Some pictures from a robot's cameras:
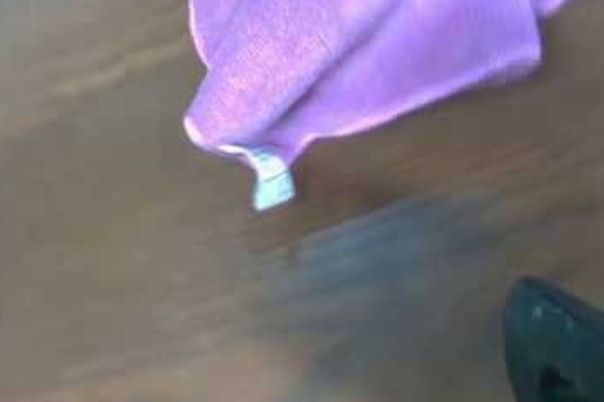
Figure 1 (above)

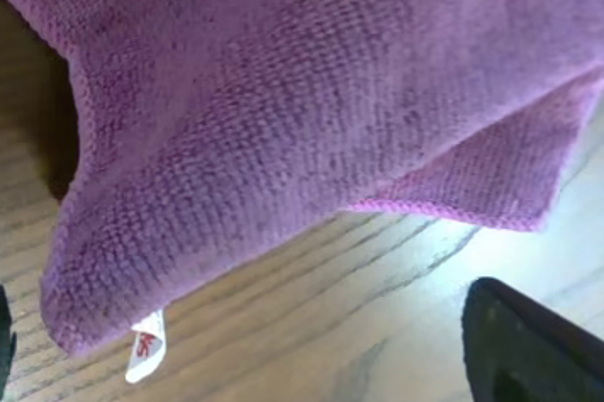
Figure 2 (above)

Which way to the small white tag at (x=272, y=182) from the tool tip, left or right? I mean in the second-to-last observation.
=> Right
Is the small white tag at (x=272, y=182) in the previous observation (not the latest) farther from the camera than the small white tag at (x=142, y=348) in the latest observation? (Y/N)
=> Y
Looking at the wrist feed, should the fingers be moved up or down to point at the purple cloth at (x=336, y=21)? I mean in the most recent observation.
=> Up
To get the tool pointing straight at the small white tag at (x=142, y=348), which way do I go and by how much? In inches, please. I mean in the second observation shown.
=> Left by 0.9 inches; down by 2.0 inches
